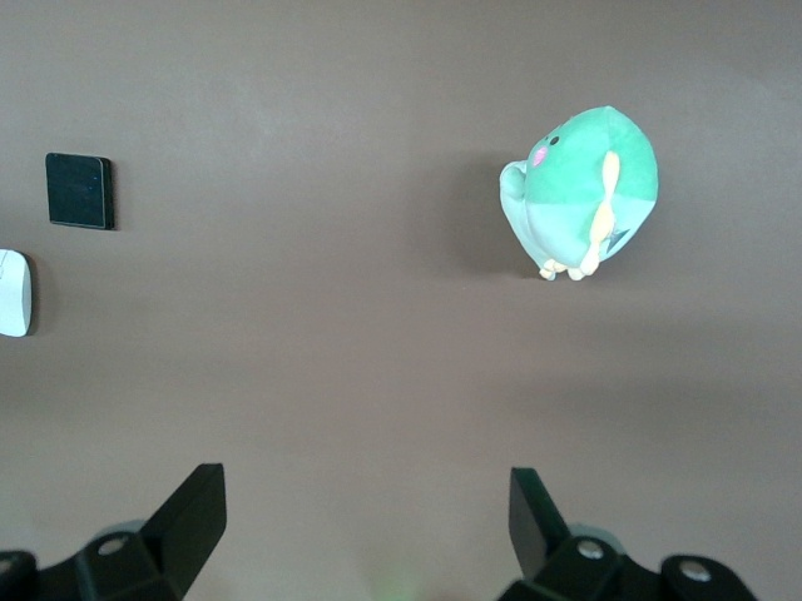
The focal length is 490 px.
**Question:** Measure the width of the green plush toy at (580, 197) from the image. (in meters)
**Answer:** ~0.107 meters

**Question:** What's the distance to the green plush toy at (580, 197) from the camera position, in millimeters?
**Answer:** ~370 millimeters

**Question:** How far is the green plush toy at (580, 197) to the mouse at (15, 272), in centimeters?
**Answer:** ~66.1 centimeters

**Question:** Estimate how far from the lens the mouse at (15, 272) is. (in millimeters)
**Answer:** ~598 millimeters

